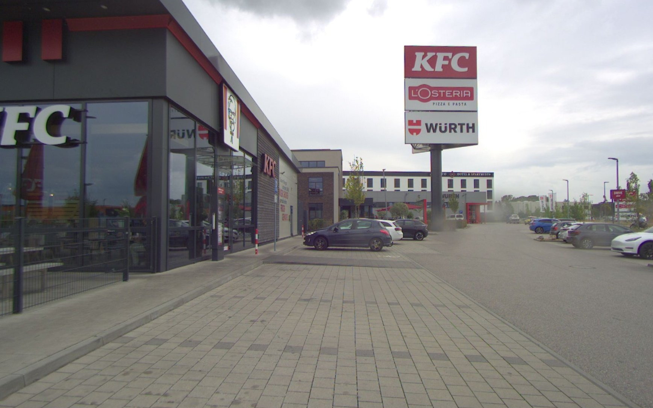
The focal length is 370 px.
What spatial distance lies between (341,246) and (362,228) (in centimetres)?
146

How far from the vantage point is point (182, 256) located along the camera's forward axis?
11730 millimetres

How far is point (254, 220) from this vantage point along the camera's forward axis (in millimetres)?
17575

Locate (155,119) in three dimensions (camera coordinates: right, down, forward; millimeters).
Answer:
(-4146, -1975, 8885)

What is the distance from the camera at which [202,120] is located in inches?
449

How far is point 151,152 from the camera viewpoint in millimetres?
8847

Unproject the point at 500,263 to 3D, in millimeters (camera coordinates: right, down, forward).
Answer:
(5637, 1861, 12035)

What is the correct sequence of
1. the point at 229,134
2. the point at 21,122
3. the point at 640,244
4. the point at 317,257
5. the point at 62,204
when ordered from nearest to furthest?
the point at 21,122, the point at 317,257, the point at 229,134, the point at 640,244, the point at 62,204

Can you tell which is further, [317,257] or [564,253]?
[564,253]

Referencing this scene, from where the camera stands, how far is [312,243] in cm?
1765

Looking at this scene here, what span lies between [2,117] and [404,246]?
15.9 m

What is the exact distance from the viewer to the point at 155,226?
28.8ft

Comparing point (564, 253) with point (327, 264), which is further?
point (564, 253)

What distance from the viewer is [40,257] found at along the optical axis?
11.8m

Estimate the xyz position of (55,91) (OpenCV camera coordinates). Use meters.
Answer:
(-6.64, -2.65, 8.98)

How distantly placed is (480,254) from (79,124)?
14.3 m

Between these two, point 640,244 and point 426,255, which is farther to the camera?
point 640,244

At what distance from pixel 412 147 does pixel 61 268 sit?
137 feet

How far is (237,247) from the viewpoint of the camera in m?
15.2

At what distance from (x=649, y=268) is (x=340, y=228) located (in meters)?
11.1

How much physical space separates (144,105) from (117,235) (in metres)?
3.21

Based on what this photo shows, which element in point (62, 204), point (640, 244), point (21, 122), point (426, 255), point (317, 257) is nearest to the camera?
point (21, 122)

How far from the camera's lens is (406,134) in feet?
132
